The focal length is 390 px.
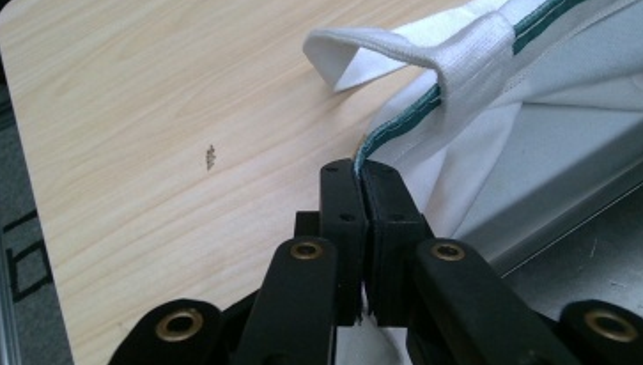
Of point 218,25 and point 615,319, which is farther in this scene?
point 218,25

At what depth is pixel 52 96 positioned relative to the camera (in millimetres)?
274

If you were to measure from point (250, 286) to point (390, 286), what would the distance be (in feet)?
0.430

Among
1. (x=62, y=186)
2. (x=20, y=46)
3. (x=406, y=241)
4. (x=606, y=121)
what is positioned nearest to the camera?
(x=406, y=241)

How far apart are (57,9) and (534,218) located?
36.4 centimetres

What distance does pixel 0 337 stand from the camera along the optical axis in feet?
3.114

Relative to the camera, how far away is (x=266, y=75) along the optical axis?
0.247 meters

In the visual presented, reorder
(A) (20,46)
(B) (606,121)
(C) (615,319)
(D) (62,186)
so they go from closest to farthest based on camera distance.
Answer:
1. (C) (615,319)
2. (B) (606,121)
3. (D) (62,186)
4. (A) (20,46)

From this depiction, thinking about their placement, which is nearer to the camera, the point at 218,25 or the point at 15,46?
the point at 218,25

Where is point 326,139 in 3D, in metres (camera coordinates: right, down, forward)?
(0.003, -0.025, 0.223)

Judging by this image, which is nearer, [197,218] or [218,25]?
[197,218]

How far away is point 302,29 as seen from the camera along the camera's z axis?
0.835 feet

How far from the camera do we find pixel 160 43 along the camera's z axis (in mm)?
273

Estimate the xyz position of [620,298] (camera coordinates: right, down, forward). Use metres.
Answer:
(0.134, 0.052, 0.165)

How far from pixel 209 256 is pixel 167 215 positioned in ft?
0.124

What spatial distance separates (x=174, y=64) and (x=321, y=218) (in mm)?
221

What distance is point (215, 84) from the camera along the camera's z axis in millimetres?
252

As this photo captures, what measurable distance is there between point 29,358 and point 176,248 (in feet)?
3.315

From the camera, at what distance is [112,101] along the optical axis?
0.262m

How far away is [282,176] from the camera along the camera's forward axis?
0.220m

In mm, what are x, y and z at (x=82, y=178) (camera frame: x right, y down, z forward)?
(-150, -3, 245)

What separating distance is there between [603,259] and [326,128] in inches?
6.03

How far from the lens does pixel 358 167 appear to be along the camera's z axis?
12.2 centimetres
